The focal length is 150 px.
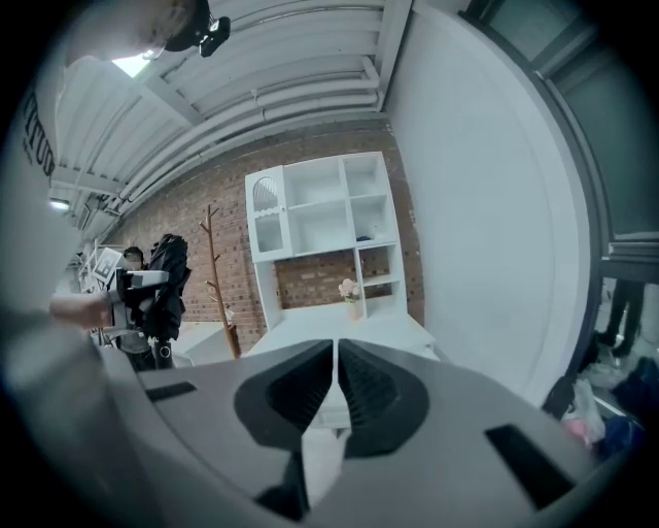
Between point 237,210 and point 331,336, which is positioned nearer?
point 331,336

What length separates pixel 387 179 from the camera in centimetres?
94.5

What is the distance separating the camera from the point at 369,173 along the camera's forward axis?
1.162m

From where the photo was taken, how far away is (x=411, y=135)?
0.960 meters

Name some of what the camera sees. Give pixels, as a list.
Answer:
- umbrella [171,254]

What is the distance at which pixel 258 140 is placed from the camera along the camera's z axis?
1251 mm

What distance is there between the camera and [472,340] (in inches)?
27.90

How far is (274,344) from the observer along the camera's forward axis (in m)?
0.827

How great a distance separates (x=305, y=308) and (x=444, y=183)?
4.469ft

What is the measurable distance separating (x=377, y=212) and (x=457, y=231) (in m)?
0.594

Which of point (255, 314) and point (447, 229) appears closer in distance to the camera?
point (447, 229)

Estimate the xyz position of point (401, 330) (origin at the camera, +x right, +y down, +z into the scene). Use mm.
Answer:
(363, 367, 796)

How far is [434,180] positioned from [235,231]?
1695mm

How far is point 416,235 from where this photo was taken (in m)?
1.267

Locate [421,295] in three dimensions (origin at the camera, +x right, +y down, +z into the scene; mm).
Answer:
(777, 279, 1299)

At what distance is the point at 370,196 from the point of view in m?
0.953

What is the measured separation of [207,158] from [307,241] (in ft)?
5.249

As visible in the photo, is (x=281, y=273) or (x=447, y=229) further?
(x=281, y=273)
